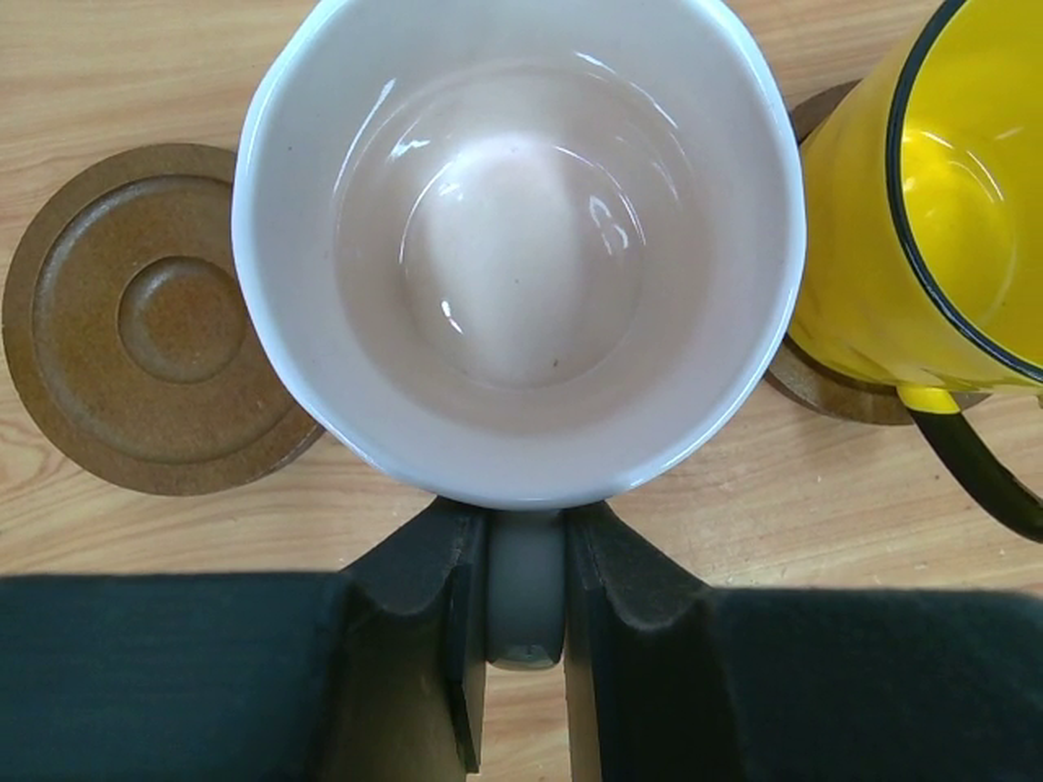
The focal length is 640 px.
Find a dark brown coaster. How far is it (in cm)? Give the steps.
Location: (142, 373)
Edge pixels: (92, 166), (194, 492)
Size in the image = sqrt((194 - 92)^2 + (492 - 166)^2) = 342 px
Physical size: about 10.7 cm
Depth = focal length * physical size / size in the image = 640 * 10.7 / 342 = 20.0 cm
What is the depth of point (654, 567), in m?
0.085
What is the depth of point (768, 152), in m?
0.101
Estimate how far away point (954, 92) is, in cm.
16.8
